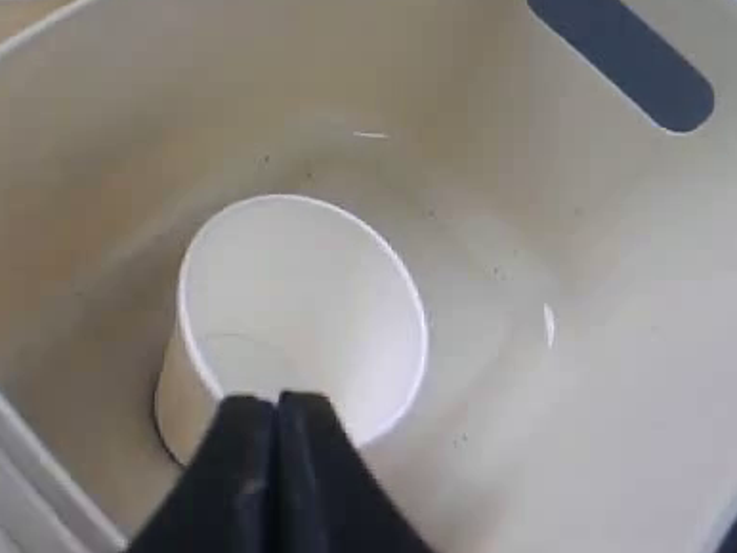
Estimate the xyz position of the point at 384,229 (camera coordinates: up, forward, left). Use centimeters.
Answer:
(1.9, 37.7, -0.6)

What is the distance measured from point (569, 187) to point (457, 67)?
0.062m

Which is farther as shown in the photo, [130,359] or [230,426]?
[130,359]

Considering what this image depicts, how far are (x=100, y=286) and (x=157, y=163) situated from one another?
5.4 centimetres

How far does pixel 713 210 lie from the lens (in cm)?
31.9

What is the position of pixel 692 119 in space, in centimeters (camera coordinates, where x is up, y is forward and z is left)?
(5.4, 33.2, -11.0)

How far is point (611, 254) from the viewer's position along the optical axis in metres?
0.358

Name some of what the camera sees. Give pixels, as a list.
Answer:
- white paper cup [306, 317]

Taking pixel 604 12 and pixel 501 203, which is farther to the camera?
pixel 501 203

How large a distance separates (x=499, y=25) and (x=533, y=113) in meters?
0.036

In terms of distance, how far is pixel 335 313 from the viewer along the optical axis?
280mm

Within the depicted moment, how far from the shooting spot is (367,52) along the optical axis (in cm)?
34.6

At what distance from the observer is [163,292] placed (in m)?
0.332

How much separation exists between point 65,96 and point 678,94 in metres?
0.211

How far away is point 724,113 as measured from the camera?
315mm

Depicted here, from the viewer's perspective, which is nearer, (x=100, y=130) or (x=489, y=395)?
(x=100, y=130)

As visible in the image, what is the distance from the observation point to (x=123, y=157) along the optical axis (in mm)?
273

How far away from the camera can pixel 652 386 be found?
1.040ft
